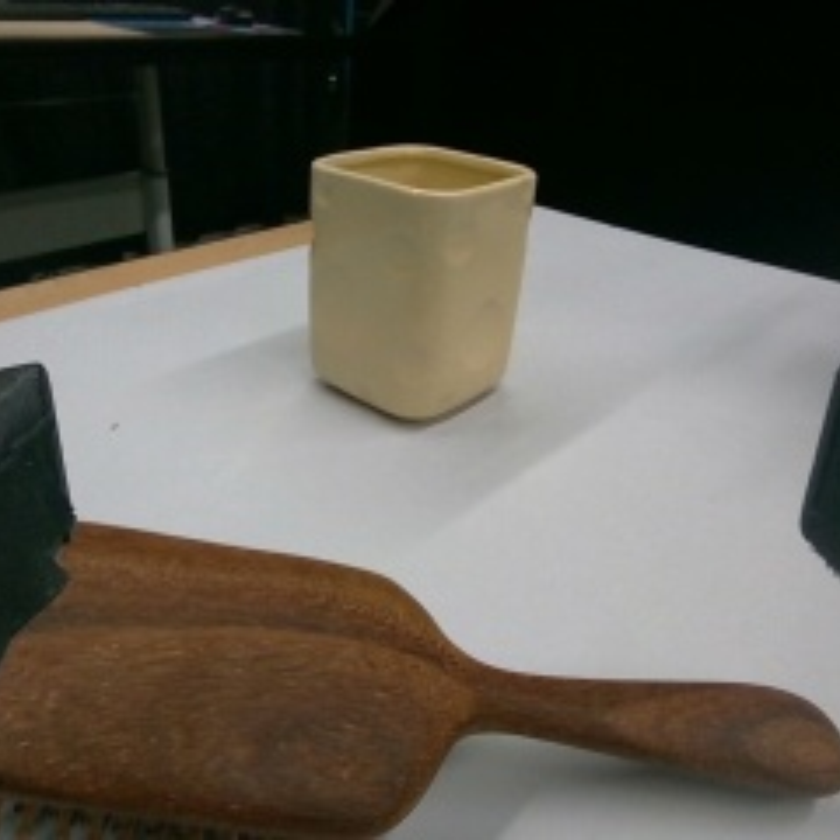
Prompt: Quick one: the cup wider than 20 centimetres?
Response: No.

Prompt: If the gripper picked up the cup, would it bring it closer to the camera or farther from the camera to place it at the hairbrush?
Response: closer

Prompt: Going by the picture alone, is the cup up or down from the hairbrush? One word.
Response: up

